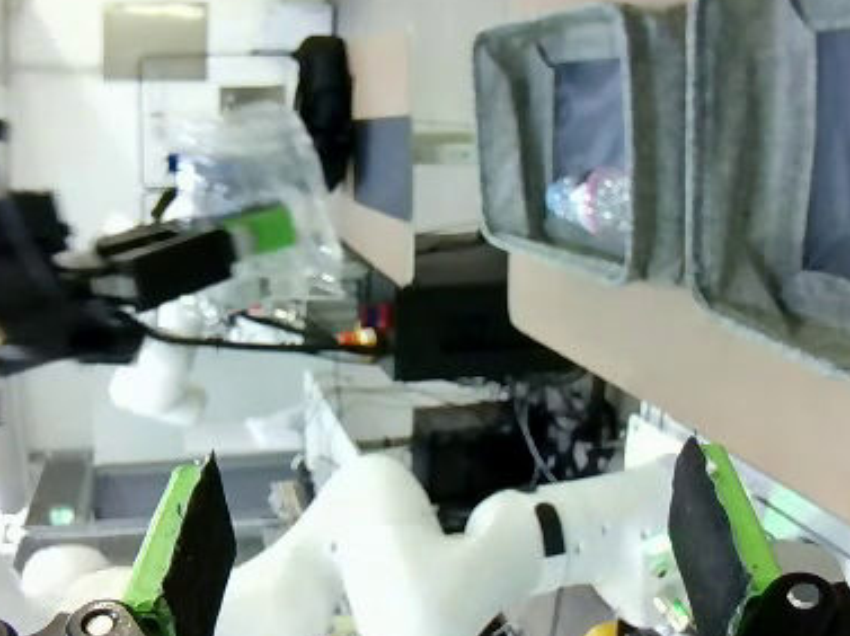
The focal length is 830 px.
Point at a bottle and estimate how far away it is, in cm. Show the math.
Location: (594, 201)
Opposite edges: (588, 172), (588, 231)
Apparent size = 231 - 172 = 59 px
Actual size: about 5.0 cm
Distance from the camera = focal length * actual size / apparent size = 830 * 5.0 / 59 = 70.3 cm
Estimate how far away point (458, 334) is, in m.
1.992
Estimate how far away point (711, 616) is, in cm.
10.8
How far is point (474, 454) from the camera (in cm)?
301.8
